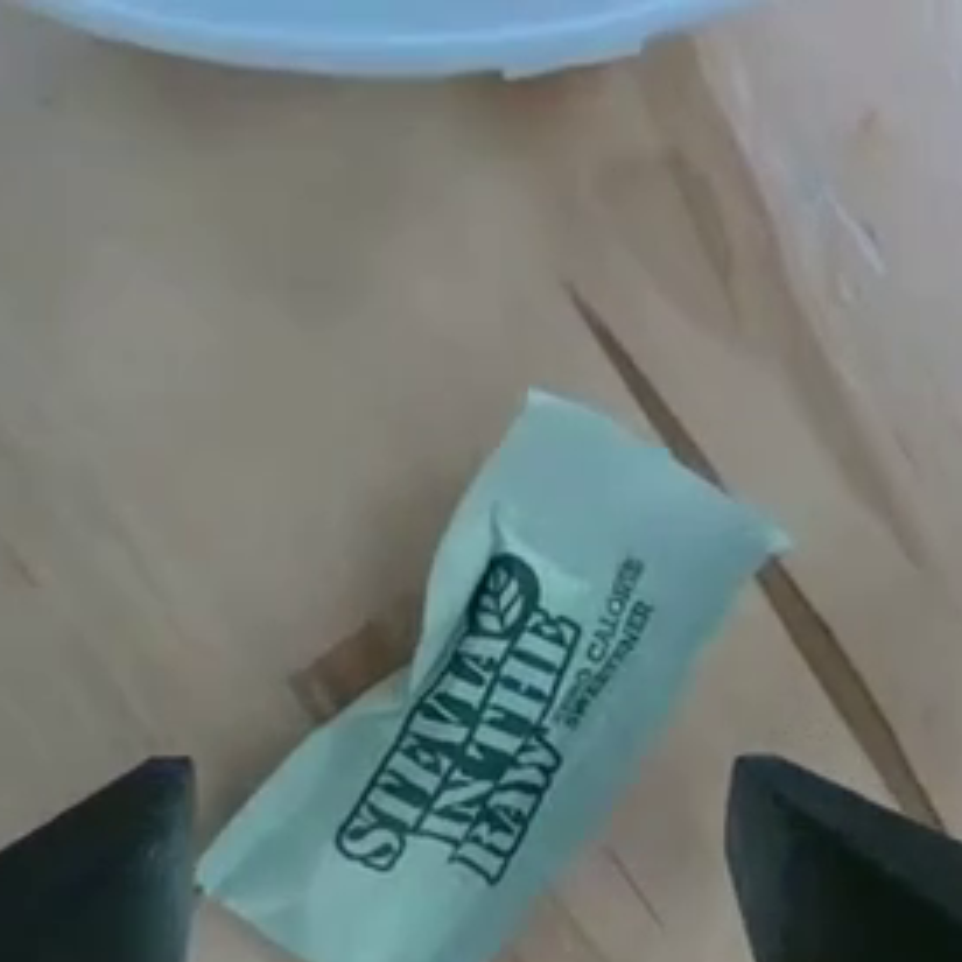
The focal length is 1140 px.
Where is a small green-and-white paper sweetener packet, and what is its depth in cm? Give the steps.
Position in the image: (383, 858)
Endpoints: (418, 657), (615, 797)
Apparent span = √((615 - 418)² + (797 - 657)²) = 242 px
Physical span ≈ 2.4 cm
Depth = focal length × physical span / apparent span = 1140 × 2.4 / 242 = 11.3 cm
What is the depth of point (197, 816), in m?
0.115
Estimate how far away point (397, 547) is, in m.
0.110
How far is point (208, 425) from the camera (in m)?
0.109
